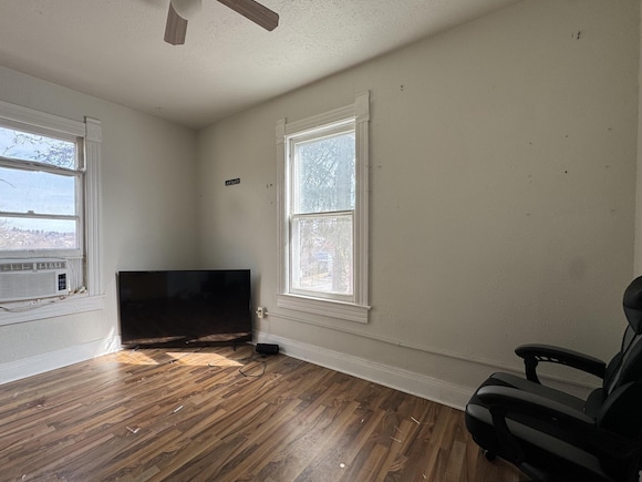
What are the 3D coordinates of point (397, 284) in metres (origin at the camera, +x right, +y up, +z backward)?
(0.62, -0.35, -2.33)

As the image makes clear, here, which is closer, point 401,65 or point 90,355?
point 401,65

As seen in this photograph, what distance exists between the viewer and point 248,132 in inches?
130

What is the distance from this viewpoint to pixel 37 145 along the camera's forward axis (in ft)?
8.47

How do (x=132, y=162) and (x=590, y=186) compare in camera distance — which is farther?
(x=132, y=162)

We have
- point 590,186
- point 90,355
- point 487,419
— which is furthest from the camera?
point 90,355

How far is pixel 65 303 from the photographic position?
2.70m

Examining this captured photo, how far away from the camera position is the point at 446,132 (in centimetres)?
212

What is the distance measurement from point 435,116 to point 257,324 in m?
2.68

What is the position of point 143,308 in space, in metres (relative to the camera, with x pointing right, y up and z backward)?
(-1.92, -0.73, -3.00)

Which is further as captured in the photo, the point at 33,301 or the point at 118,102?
the point at 118,102

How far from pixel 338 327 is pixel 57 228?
9.40 ft

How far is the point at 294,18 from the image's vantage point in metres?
1.93

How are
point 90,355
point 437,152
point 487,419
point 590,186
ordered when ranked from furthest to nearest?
point 90,355, point 437,152, point 590,186, point 487,419

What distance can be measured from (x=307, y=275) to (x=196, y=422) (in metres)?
1.56

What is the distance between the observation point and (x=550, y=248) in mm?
1787

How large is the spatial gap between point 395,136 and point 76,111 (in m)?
3.12

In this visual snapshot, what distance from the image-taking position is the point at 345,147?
2.69 m

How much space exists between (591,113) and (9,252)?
4.39 m

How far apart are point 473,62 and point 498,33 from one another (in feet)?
0.64

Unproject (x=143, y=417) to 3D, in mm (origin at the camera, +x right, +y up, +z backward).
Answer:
(-1222, -1209, -1894)

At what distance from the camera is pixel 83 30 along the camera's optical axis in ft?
6.41

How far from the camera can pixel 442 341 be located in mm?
2140
